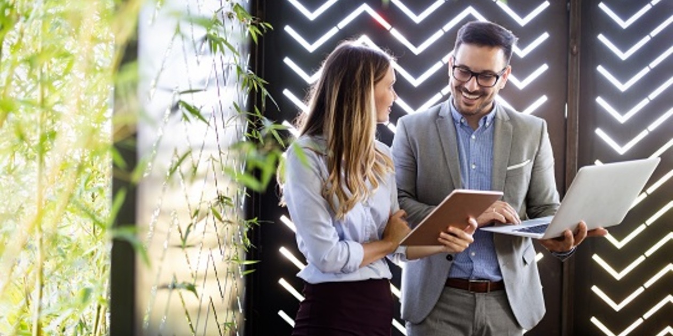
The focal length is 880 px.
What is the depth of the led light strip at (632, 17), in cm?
405.5
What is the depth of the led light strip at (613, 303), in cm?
410.5
